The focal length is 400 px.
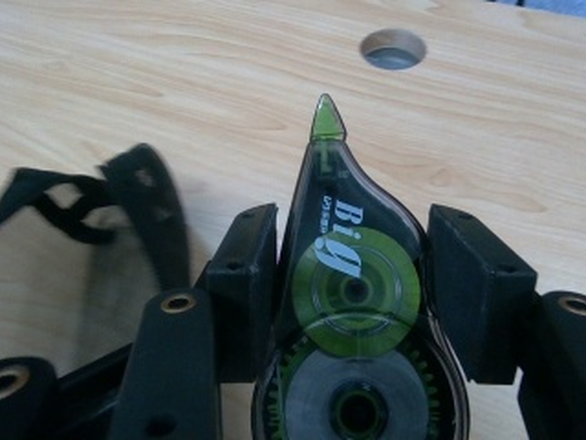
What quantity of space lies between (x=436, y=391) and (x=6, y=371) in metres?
0.073

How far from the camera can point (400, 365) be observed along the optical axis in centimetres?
7.8

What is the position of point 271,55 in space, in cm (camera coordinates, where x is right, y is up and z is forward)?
(-1.6, 12.5, 30.4)

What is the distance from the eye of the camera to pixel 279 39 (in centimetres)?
31.4

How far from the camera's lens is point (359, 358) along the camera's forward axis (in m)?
0.078

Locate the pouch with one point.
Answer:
(140, 200)

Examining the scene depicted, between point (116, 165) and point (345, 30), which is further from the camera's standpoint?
point (345, 30)

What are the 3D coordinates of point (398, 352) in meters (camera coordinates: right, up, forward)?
(0.021, -0.026, 0.078)

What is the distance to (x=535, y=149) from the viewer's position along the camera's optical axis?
23.6 cm

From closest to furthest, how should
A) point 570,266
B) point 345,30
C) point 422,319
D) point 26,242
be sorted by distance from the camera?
point 422,319 < point 570,266 < point 26,242 < point 345,30

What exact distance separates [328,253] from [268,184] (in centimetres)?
16.1

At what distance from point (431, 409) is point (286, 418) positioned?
0.029 metres

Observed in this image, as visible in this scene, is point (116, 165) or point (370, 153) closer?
point (116, 165)

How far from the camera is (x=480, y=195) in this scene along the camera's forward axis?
223 millimetres

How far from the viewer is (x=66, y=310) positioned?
211mm

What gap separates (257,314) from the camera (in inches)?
3.00

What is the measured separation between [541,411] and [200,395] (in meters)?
0.055

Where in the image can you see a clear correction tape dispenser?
(350, 275)

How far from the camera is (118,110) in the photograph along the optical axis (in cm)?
28.8
